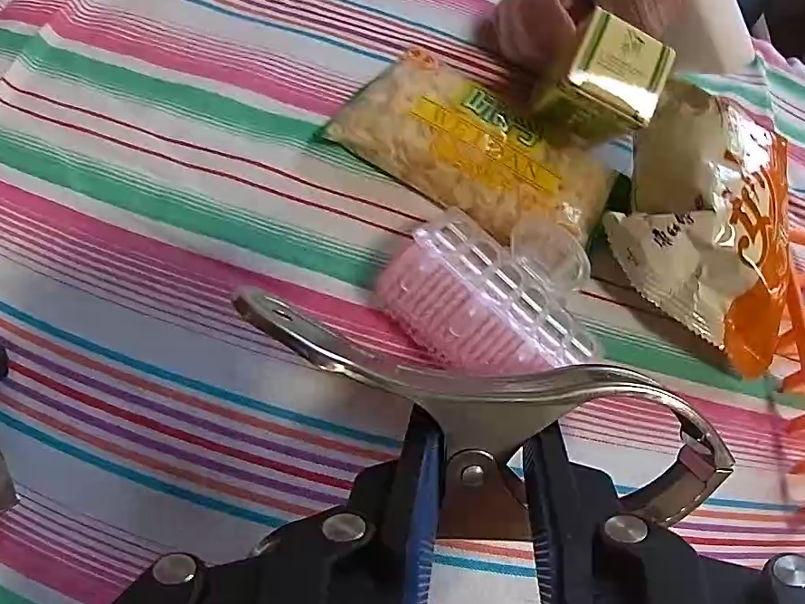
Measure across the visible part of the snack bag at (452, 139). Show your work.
True span ~ 9.8 cm
Edges: (365, 88), (595, 225)
Span in pixels = sqrt((595 - 365)**2 + (225 - 88)**2) = 268 px
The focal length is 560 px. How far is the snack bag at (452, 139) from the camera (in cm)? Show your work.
Distance = focal length * true span / span in pixels = 560 * 9.8 / 268 = 20.5 cm
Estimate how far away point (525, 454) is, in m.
0.106
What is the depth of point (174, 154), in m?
0.169
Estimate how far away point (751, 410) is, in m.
0.206
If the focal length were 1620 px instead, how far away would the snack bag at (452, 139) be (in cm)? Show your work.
Distance = focal length * true span / span in pixels = 1620 * 9.8 / 268 = 59.2 cm
